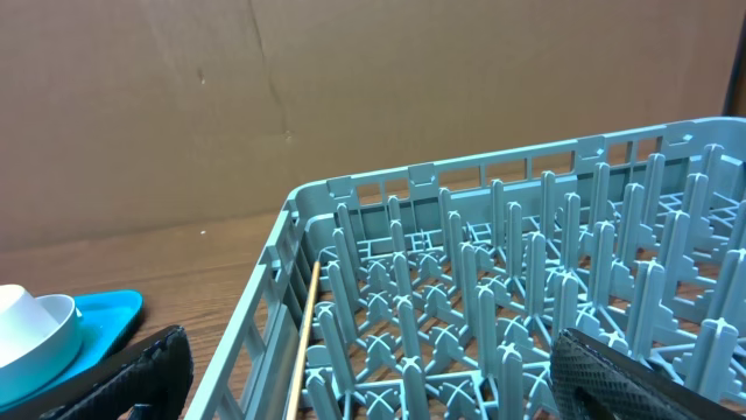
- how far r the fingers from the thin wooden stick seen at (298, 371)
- 8.9 inches
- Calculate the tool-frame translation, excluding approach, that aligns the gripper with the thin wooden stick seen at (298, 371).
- left by 2.2 inches / down by 6.6 inches
